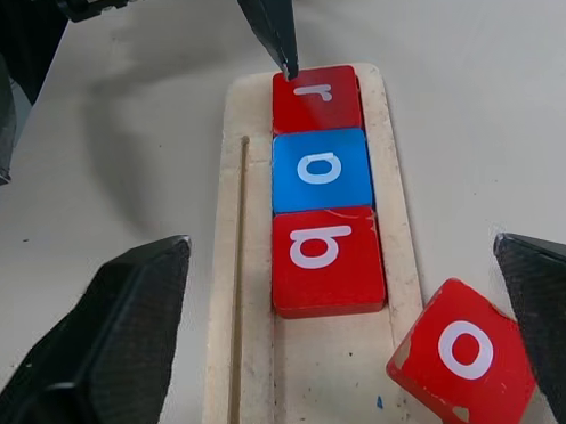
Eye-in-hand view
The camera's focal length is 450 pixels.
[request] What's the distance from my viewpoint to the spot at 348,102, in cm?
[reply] 15.7 centimetres
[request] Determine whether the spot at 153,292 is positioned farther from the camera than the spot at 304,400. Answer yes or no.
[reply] no
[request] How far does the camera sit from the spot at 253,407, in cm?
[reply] 11.7 centimetres
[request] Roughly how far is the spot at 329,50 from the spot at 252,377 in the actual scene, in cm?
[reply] 13.3 centimetres
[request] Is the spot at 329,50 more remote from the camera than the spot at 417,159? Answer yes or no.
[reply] yes
